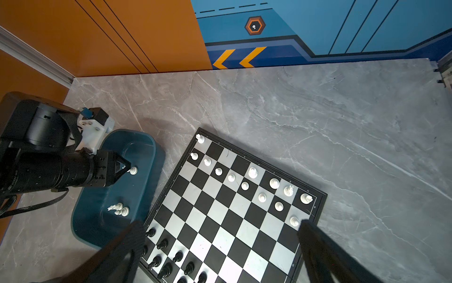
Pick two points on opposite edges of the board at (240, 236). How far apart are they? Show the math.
Real size ≈ 31.7 cm
Opposite edges: (160, 195), (300, 268)
Size in pixels = √((300 - 160)² + (268 - 195)²) = 158 px
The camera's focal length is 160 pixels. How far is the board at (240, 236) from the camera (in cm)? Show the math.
Distance from the camera = focal length · real size / size in pixels = 160 · 31.7 / 158 = 32.1 cm
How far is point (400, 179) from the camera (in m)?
0.313
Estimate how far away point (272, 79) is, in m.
0.443
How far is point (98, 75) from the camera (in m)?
0.634
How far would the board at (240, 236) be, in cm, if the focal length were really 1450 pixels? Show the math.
Distance from the camera = focal length · real size / size in pixels = 1450 · 31.7 / 158 = 290.9 cm
